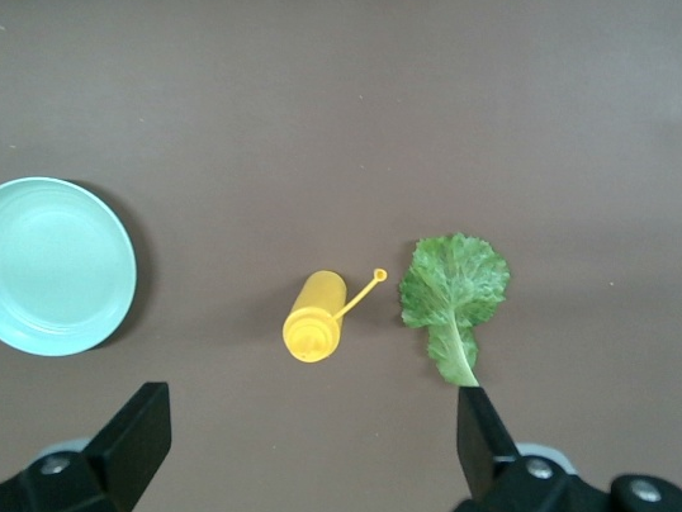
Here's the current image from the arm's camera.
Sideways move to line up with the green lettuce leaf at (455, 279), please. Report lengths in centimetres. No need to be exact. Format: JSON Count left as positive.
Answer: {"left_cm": -13}
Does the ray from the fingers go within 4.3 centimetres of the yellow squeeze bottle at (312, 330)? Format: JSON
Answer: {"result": false}
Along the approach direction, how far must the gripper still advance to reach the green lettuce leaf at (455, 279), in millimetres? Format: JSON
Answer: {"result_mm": 357}
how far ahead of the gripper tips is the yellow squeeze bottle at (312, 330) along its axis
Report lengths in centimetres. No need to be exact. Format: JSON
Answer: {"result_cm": 23}
